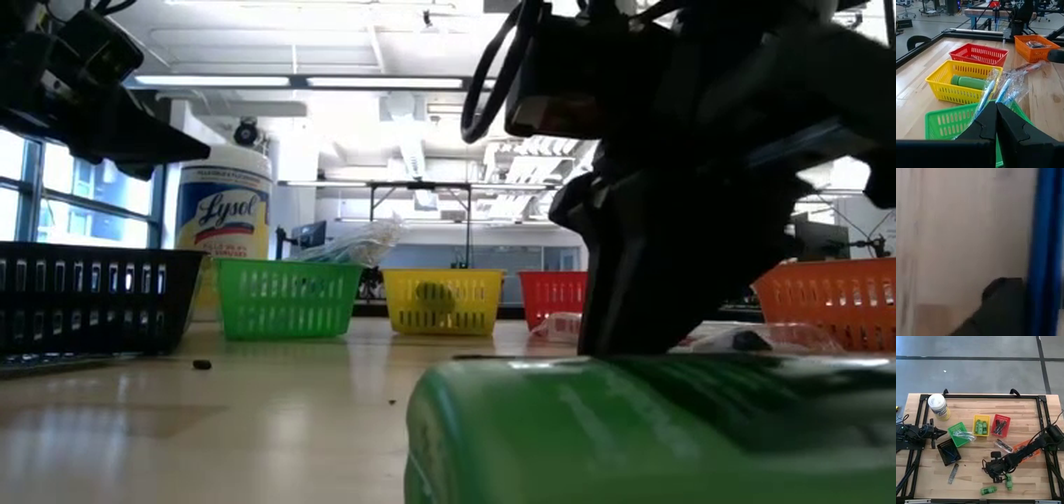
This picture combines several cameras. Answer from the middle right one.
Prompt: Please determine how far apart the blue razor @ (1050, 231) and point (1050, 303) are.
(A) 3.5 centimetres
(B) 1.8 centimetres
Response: (B) 1.8 centimetres

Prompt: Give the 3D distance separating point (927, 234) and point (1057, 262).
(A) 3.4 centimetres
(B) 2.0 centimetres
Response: (A) 3.4 centimetres

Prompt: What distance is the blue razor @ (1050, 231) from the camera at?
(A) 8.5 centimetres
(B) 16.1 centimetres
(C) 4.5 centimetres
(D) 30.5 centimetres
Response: (A) 8.5 centimetres

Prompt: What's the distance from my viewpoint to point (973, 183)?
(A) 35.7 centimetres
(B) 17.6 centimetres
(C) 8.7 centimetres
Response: (C) 8.7 centimetres

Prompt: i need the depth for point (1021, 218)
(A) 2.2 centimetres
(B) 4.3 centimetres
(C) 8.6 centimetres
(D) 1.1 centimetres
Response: (C) 8.6 centimetres

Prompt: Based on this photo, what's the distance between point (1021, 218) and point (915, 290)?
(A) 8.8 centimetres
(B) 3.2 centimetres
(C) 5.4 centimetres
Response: (B) 3.2 centimetres

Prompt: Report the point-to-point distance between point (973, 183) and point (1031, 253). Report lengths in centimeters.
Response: 2.3 centimetres

